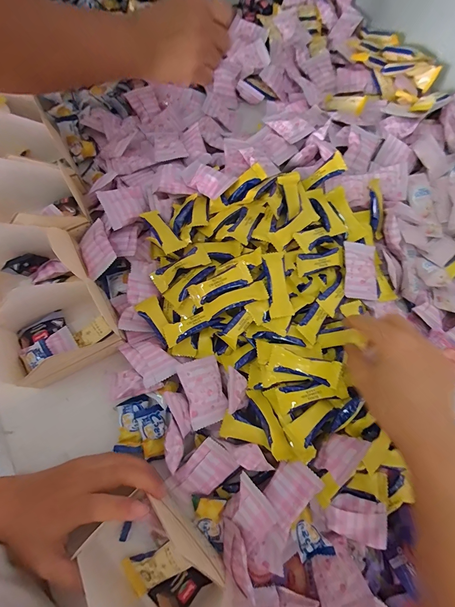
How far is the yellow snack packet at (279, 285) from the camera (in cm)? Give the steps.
Edges: (270, 252), (282, 317)
Actual span ≈ 6.9 cm
Span in pixels = √((282 - 270)² + (317 - 252)²) = 66 px
Focal length ≈ 300 px
Distance = focal length · actual span / span in pixels = 300 · 6.9 / 66 = 31.4 cm
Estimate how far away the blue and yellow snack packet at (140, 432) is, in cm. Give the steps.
Edges: (145, 394), (145, 459)
Actual span ≈ 6.8 cm
Span in pixels = 459 - 394 = 65 px
Distance = focal length · actual span / span in pixels = 300 · 6.8 / 65 = 31.4 cm
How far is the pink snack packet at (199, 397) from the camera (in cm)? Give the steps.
Edges: (194, 359), (212, 424)
Actual span ≈ 6.8 cm
Span in pixels = √((212 - 194)² + (424 - 359)²) = 67 px
Distance = focal length · actual span / span in pixels = 300 · 6.8 / 67 = 30.4 cm
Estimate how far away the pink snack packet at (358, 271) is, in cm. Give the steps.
Edges: (361, 243), (361, 300)
Actual span ≈ 6.5 cm
Span in pixels = 300 - 243 = 57 px
Distance = focal length · actual span / span in pixels = 300 · 6.5 / 57 = 34.2 cm
